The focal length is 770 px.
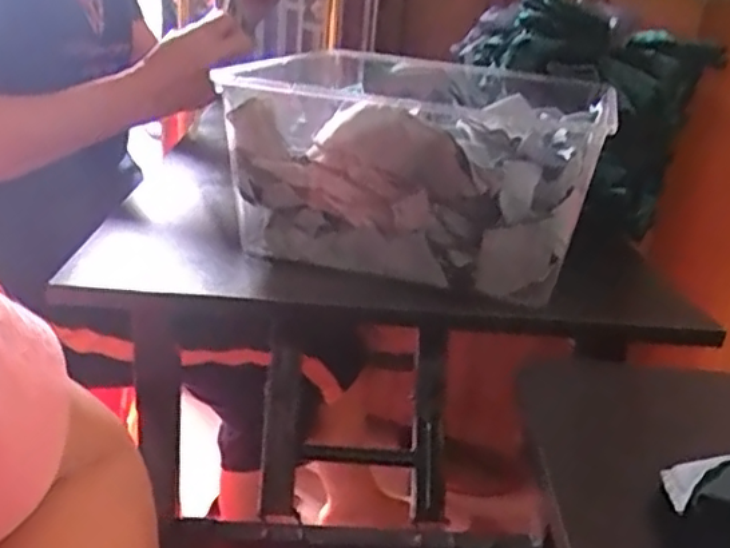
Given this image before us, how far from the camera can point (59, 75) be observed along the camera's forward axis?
2.758ft

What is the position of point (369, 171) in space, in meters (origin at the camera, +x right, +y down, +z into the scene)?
(0.004, -0.077, 0.584)

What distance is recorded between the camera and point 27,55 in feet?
2.775

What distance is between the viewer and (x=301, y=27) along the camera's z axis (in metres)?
1.414

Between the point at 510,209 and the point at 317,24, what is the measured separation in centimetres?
92.8

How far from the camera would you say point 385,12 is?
1429 millimetres

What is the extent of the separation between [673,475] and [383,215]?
11.64 inches

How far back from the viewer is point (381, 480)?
1.233 metres

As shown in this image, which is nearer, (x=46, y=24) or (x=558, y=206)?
(x=558, y=206)

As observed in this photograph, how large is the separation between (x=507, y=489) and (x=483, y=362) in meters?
0.354

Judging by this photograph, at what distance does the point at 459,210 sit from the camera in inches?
22.98

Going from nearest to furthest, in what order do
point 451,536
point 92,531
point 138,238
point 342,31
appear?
point 92,531 → point 451,536 → point 138,238 → point 342,31

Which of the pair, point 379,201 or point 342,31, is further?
point 342,31

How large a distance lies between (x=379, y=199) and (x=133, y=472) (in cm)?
31.9

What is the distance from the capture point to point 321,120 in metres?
1.001

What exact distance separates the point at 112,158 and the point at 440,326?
600 millimetres

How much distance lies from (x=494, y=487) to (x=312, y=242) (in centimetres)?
113.8

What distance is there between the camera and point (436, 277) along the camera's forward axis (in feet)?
1.974

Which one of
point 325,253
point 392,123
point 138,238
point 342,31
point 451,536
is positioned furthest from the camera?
point 342,31

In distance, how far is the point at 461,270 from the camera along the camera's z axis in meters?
0.594

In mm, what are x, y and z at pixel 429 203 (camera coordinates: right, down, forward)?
(49, -53, 583)

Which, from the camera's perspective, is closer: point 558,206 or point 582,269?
point 558,206

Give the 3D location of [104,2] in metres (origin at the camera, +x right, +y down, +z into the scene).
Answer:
(-0.314, -0.329, 0.935)
